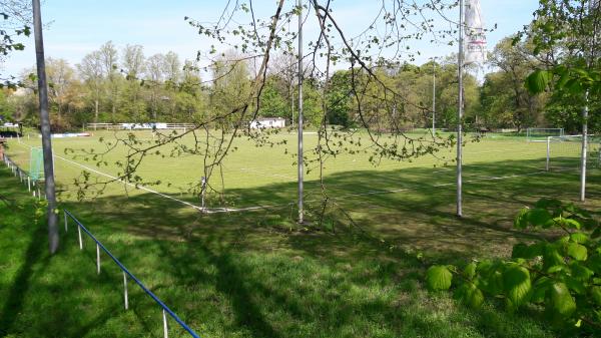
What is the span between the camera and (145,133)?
16.5ft

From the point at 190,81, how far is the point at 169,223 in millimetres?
9064

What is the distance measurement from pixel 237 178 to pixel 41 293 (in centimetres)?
1589

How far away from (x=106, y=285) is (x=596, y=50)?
1035cm

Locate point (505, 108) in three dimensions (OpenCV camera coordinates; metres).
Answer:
(27.79, -8.15, 63.34)

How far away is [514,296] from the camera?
2.04 meters

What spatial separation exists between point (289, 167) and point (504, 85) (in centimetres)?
5349

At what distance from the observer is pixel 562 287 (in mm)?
1954

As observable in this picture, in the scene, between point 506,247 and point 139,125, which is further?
point 506,247

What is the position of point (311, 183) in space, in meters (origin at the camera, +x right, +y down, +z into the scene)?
(0.47, 0.63, 20.92)

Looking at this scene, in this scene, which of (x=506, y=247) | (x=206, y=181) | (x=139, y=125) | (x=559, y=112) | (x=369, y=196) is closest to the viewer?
(x=206, y=181)

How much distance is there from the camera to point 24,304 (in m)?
7.20

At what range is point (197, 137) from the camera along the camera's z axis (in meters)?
4.82

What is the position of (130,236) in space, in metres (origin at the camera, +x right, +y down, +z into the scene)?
(-4.03, 1.59, 11.08)

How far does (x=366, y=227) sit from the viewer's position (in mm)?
12141

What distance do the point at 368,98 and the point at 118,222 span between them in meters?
9.68

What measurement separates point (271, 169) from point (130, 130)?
22.4 m

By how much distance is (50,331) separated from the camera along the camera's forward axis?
633 cm

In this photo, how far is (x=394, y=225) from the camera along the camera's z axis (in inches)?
487

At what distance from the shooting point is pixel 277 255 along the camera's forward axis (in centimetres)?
941

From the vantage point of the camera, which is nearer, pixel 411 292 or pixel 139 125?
pixel 139 125

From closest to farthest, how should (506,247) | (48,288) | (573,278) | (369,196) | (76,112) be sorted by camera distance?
(573,278) → (48,288) → (506,247) → (369,196) → (76,112)

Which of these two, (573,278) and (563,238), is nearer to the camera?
(573,278)
